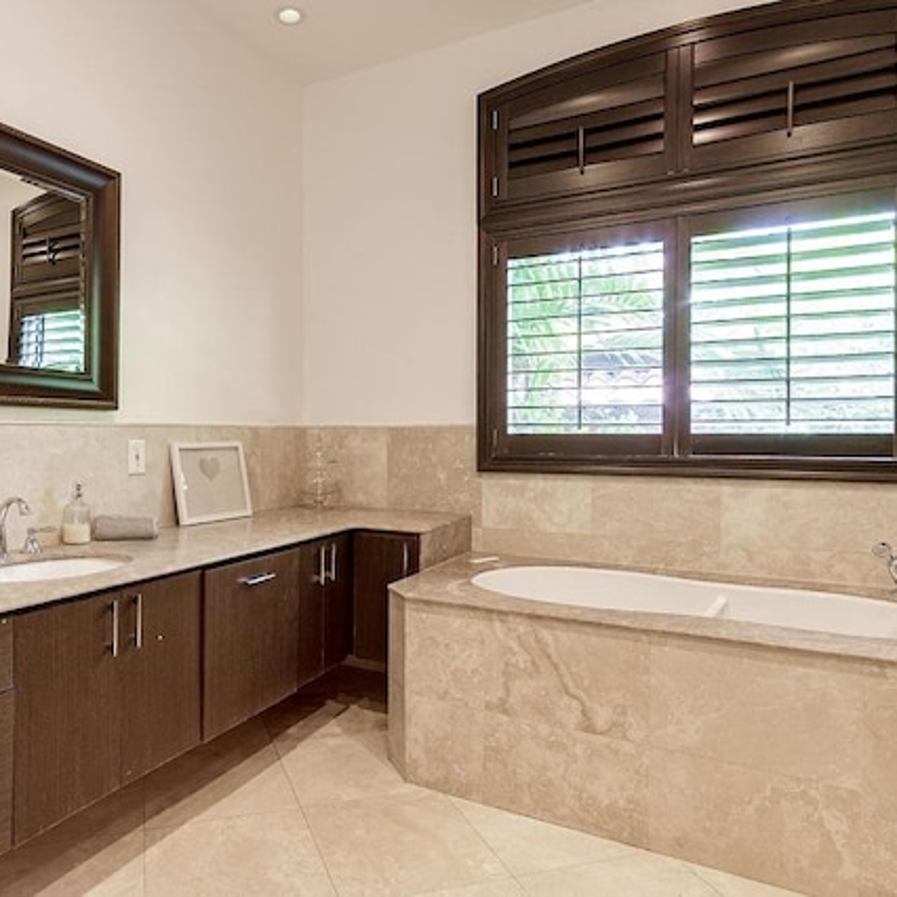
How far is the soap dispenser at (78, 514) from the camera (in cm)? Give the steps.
Edge pixels: (75, 483), (77, 545)
Actual size ≈ 20.9 cm
Size in the image = √((77 - 75)² + (545 - 483)²) = 62 px
Focal length ≈ 710 px
Depth = focal length · actual size / size in the image = 710 · 20.9 / 62 = 239.3 cm
